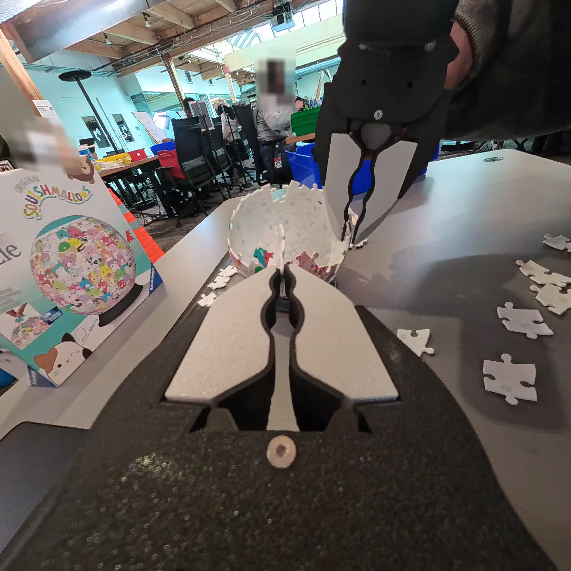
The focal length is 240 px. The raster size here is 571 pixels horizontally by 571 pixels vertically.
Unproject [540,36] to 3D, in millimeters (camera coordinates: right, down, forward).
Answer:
(193, -188, 181)

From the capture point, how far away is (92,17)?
340.2cm

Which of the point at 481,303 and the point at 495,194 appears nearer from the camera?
the point at 481,303

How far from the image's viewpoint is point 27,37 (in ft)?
11.61

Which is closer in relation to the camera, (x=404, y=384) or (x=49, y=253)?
(x=404, y=384)

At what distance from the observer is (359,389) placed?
0.214ft

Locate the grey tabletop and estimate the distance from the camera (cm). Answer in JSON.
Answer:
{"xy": [463, 216], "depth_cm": 35.9}

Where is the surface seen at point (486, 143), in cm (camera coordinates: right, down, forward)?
(239.8, -169.3, 285.5)

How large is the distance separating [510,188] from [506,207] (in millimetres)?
85

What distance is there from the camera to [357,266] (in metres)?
0.31

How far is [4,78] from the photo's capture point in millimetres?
3509

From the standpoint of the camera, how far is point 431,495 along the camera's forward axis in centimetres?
4.3

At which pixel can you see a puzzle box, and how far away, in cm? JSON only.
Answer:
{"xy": [71, 271], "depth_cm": 26.9}

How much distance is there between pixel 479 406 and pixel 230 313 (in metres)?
0.17

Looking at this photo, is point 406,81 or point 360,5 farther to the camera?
point 406,81

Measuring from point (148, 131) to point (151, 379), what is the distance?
439.2 cm

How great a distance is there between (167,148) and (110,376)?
11.254ft

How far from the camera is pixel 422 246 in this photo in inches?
12.57

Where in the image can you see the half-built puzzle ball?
(287,235)

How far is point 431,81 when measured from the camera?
15.7 centimetres
